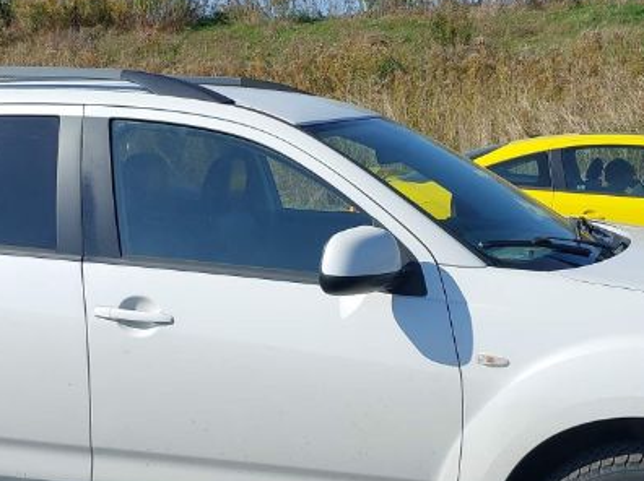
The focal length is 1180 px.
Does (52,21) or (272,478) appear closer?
(272,478)

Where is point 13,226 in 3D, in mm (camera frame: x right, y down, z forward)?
(-1044, -47, 3993)

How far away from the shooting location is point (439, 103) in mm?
17376

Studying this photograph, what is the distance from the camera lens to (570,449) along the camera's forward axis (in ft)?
11.5

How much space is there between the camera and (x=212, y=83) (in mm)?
4613

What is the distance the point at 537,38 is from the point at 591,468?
899 inches

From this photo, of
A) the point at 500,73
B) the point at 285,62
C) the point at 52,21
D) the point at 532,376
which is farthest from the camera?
the point at 52,21

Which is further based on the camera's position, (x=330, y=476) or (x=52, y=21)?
(x=52, y=21)

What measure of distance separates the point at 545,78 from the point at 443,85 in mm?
1636

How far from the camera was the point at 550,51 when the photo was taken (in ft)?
75.0

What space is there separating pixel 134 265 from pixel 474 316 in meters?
1.11

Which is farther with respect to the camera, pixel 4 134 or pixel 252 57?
pixel 252 57

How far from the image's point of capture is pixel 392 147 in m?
4.38

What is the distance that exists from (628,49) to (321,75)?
6214mm

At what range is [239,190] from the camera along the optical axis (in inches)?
156

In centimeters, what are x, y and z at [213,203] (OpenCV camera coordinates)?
(-36, -12, 393)

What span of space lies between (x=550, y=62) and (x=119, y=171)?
53.0ft

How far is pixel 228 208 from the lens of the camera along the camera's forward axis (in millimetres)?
3912

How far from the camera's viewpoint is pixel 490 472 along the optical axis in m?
3.46

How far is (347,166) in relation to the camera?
3.77 meters

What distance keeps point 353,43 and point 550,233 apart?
2091 cm

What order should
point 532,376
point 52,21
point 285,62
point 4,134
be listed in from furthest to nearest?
point 52,21
point 285,62
point 4,134
point 532,376

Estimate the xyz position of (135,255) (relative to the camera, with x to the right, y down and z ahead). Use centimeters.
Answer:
(-61, 5, 384)
